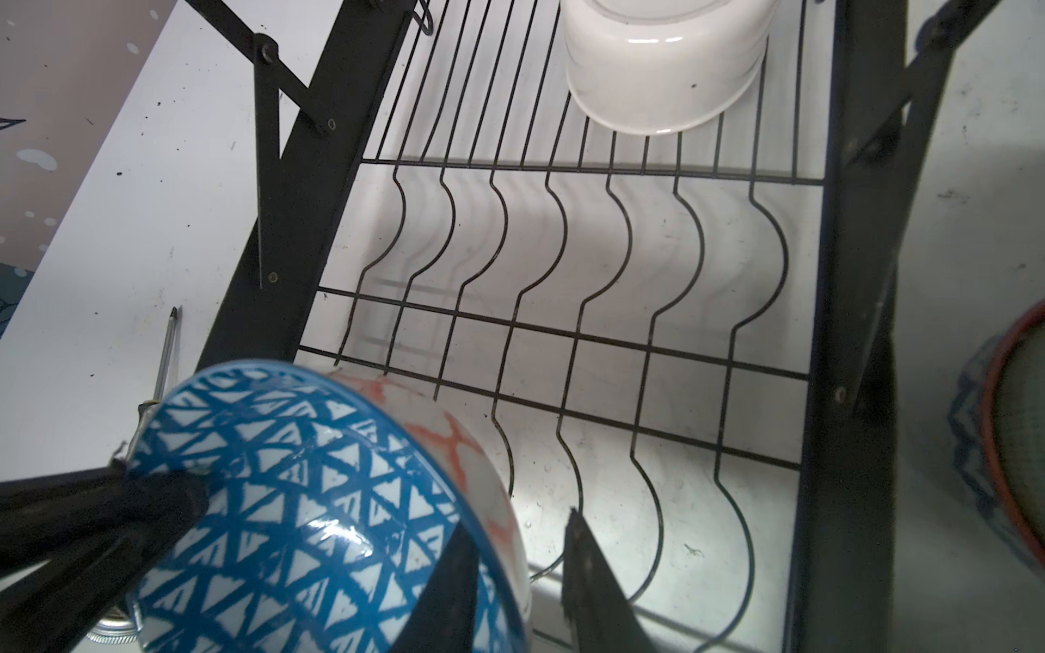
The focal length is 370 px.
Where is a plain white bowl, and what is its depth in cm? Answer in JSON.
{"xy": [662, 62], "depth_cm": 16.7}
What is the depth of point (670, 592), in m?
0.171
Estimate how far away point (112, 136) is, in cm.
40.4
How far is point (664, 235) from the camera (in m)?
0.198
